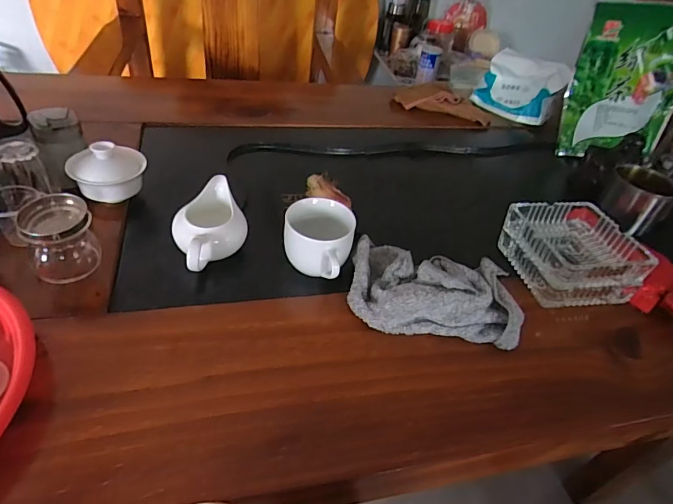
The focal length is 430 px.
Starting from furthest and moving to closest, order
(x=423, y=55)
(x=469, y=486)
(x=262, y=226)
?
(x=423, y=55) > (x=469, y=486) > (x=262, y=226)

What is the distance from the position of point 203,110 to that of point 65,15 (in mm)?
1103

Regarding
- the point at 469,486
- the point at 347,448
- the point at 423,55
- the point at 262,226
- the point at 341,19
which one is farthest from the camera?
the point at 341,19

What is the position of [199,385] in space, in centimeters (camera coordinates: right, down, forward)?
(-11.9, 11.6, 37.6)

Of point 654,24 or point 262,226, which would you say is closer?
point 262,226

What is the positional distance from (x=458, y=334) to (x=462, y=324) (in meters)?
0.011

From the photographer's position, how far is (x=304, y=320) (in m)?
0.439

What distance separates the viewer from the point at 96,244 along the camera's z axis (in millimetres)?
469

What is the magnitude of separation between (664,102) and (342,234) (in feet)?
2.189

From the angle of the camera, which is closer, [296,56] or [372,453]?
[372,453]

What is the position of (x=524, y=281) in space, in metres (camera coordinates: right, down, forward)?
(0.223, 0.035, 0.513)

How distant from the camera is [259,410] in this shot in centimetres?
36.2

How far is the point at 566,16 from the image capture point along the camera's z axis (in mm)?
1355

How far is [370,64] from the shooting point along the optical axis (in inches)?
67.13

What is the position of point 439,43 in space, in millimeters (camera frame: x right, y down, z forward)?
(357, -724, 1501)

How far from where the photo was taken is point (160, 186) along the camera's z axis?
59.9 centimetres

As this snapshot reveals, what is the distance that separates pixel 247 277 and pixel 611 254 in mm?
429

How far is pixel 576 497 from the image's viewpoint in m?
1.025

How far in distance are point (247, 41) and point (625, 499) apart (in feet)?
5.453

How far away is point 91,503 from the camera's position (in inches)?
11.81

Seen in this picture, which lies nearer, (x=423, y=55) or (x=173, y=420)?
(x=173, y=420)

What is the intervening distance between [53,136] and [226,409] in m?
0.389

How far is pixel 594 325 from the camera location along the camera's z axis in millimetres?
499
